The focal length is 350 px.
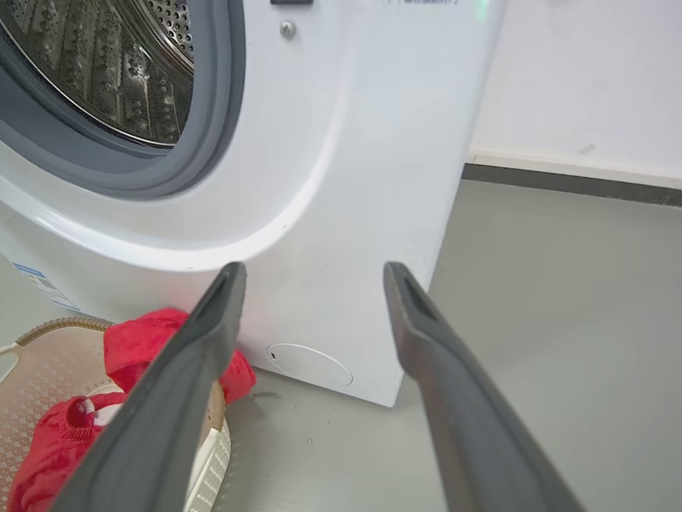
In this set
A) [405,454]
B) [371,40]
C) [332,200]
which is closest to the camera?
[371,40]

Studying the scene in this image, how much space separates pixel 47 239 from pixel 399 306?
0.487 m

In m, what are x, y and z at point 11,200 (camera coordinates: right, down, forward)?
(-0.386, -0.064, 0.364)

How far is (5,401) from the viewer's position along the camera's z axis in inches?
15.25

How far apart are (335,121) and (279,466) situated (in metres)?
0.441

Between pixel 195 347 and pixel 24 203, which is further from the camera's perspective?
pixel 24 203

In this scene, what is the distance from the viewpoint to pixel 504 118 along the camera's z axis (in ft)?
2.476

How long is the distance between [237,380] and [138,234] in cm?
20.4

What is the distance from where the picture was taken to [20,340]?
1.291 ft

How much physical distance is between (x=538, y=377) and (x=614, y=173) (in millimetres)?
500

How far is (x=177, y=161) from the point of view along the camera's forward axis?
10.61 inches

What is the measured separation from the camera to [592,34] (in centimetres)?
61.2

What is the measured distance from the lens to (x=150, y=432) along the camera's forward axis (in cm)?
5.9

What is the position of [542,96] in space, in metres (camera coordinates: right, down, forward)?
(0.391, -0.312, 0.704)

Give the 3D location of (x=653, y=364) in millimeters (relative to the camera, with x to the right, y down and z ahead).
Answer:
(461, 160, 541)

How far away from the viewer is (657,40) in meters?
0.590

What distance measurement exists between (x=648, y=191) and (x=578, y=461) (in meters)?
0.609

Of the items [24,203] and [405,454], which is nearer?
[24,203]

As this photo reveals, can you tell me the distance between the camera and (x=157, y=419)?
6.2 centimetres

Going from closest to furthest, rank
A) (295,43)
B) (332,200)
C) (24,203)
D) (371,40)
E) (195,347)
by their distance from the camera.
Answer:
(195,347) < (371,40) < (295,43) < (332,200) < (24,203)

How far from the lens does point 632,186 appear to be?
768mm

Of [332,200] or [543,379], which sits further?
[543,379]

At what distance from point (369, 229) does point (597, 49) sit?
66.4 cm
